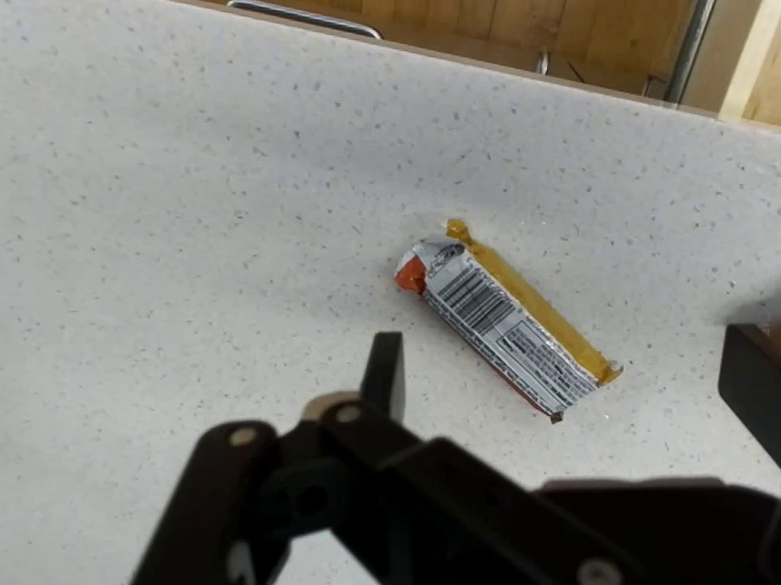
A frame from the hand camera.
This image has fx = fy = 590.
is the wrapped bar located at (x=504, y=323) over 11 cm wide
nope

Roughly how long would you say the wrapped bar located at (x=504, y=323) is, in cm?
about 11.5 cm

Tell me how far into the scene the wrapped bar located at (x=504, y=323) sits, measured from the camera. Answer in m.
about 0.290 m

